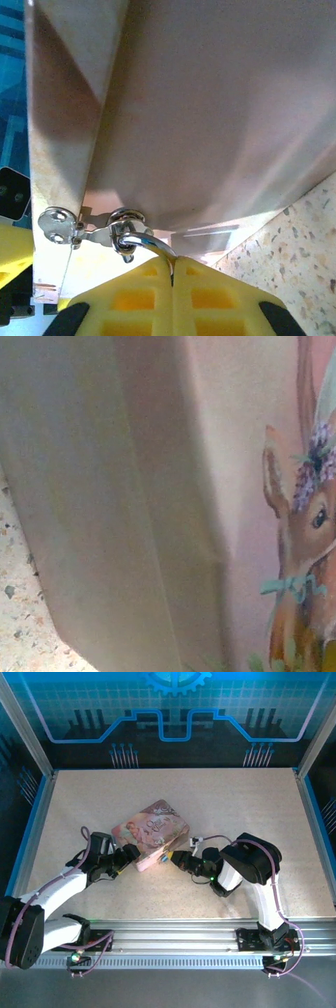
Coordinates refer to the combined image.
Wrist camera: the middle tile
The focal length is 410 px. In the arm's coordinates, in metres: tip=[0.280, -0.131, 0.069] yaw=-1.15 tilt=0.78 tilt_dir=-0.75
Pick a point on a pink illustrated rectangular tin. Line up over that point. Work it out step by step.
Pink illustrated rectangular tin: at (234, 471)
Where the gripper would land: (156, 660)
Gap right in the image ≈ -0.007 m (as if seen from straight overhead; perspective puts the point's pixel right of the landing spot)
Gap up in the image ≈ 0.046 m
Image right, in the arm's axes = (cos(yaw), sin(yaw)) = (cos(-1.15), sin(-1.15)) = (0.408, -0.913)
Image up, in the arm's axes = (-sin(yaw), cos(yaw)) = (0.913, 0.408)
Move = gap right * image right + gap up * image up = -0.007 * (0.408, -0.913) + 0.046 * (0.913, 0.408) = (0.039, 0.025) m
Target = tip + move = (0.280, -0.131) + (0.039, 0.025) = (0.319, -0.106) m
Distance to move = sqrt(0.039^2 + 0.025^2) = 0.046 m
Lined up already (within 0.02 m)? 0.046 >= 0.02, so no
